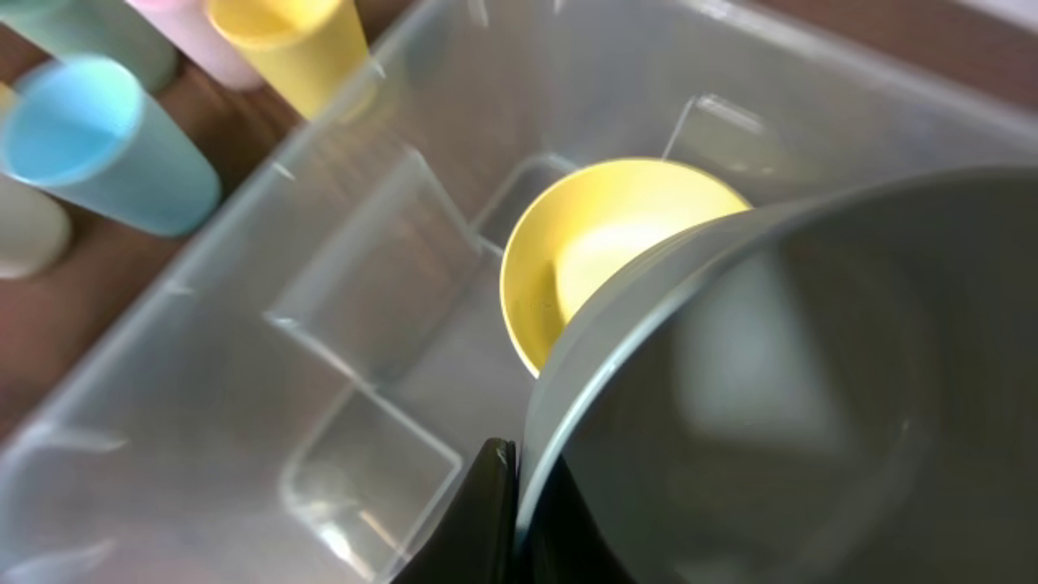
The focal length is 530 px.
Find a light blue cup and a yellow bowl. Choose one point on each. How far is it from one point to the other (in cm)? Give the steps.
Light blue cup: at (138, 159), depth ≈ 25.8 cm
Yellow bowl: at (628, 201), depth ≈ 26.4 cm
Offset across the image ≈ 24.4 cm
Depth offset = 26.4 - 25.8 = 0.6 cm
Total distance = sqrt(offset across the image^2 + depth offset^2) = sqrt(24.4^2 + 0.6^2) = 24.4 cm
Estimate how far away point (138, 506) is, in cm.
19.4
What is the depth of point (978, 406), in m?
0.119
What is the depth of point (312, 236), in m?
0.194
